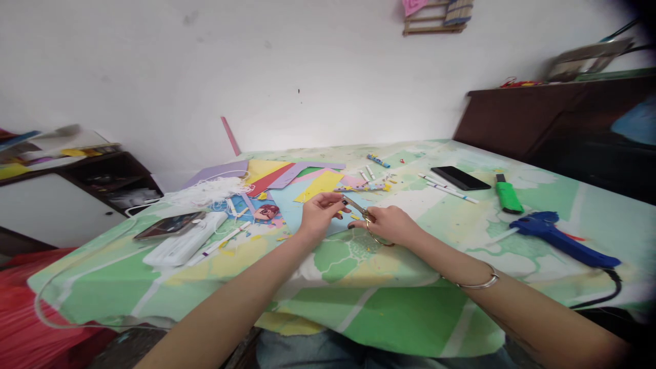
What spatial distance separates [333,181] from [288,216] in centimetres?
20.9

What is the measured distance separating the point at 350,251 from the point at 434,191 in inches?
12.61

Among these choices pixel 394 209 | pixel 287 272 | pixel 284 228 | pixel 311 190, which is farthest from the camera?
pixel 311 190

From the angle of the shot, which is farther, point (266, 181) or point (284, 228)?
point (266, 181)

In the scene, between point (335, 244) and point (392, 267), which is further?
point (335, 244)

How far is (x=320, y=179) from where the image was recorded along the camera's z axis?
550mm

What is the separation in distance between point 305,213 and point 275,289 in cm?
14.8

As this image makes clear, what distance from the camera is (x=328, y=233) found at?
328mm

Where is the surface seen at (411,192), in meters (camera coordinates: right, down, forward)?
(0.224, 0.026, 0.442)

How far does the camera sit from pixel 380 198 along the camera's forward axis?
1.410 ft

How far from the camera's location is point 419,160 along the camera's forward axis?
63.8 cm

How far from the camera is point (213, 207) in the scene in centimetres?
44.8

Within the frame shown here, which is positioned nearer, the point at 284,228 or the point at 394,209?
the point at 394,209

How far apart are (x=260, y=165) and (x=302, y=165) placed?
19.7 cm

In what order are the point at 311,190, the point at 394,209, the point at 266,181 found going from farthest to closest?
the point at 266,181 > the point at 311,190 > the point at 394,209

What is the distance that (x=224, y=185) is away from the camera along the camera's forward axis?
514 mm

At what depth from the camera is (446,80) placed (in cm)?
74.5

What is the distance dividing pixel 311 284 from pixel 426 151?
787mm

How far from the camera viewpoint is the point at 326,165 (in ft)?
2.158

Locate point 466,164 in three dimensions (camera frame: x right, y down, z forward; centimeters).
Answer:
(48.6, -9.8, 57.4)

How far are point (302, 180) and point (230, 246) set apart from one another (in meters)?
0.313

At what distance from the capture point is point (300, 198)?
0.445 meters

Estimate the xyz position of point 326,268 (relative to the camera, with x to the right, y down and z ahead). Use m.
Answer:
(-0.005, 0.181, 0.263)
